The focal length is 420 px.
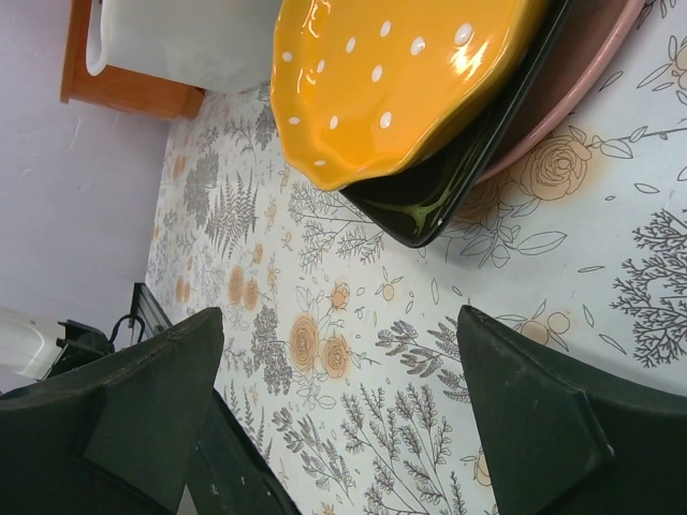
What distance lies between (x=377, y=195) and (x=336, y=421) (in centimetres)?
14.6

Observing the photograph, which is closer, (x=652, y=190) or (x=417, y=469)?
(x=652, y=190)

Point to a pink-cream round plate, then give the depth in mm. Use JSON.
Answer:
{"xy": [569, 85], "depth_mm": 154}

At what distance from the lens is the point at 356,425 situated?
24.9 centimetres

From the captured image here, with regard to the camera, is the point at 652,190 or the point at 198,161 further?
the point at 198,161

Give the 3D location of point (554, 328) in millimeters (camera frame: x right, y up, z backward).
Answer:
(80, -25, -160)

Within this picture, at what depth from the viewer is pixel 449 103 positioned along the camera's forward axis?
15.0 cm

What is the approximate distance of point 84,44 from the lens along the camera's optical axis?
19.31 inches

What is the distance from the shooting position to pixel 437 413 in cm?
20.1

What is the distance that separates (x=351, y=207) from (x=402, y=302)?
0.257 ft

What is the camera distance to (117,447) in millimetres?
79

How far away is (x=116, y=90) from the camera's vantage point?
0.547 metres

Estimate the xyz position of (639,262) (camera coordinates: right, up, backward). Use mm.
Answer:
(98, 0, -139)

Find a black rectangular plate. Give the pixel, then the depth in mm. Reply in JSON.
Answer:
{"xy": [450, 181], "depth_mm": 176}

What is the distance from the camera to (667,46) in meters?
0.139

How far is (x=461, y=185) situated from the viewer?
0.525 feet

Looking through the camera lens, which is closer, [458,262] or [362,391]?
[458,262]

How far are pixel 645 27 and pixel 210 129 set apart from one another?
1.670 feet
